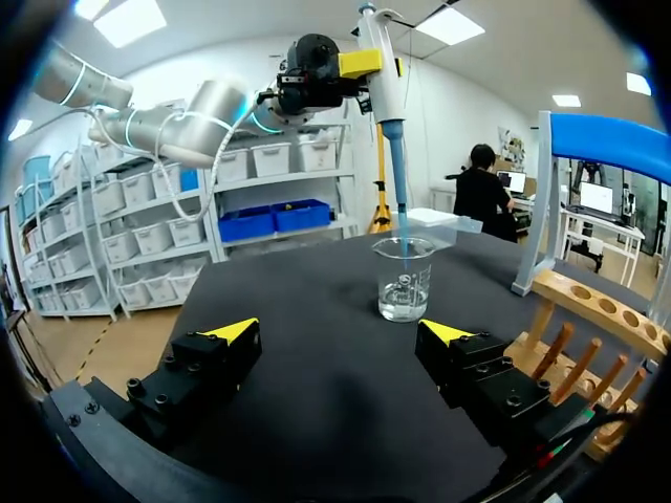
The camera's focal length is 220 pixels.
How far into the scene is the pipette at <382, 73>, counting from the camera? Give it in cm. 15.2
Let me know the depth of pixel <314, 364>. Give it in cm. 18.3
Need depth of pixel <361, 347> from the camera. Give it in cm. 20.0
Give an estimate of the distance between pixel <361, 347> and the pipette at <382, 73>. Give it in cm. 25.9
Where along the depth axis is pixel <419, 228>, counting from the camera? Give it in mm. 416
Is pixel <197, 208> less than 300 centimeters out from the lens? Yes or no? yes
